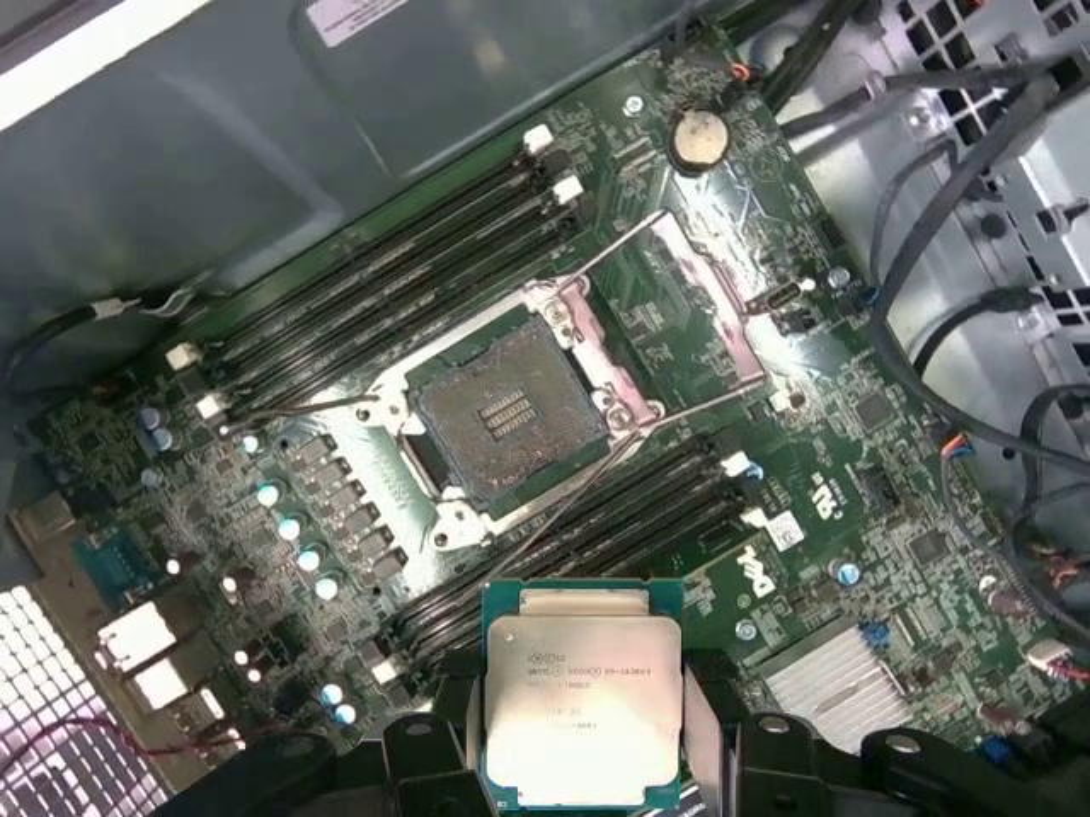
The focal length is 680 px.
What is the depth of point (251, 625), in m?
0.263
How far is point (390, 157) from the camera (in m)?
0.225
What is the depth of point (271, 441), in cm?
25.9
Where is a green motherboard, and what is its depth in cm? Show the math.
Location: (671, 298)
Edges: (181, 724), (876, 363)
Span in the image = sqrt((876 - 181)^2 + (724 - 363)^2) = 783 px
Actual span: about 29.9 cm
Depth = focal length * actual span / span in the image = 680 * 29.9 / 783 = 26.0 cm
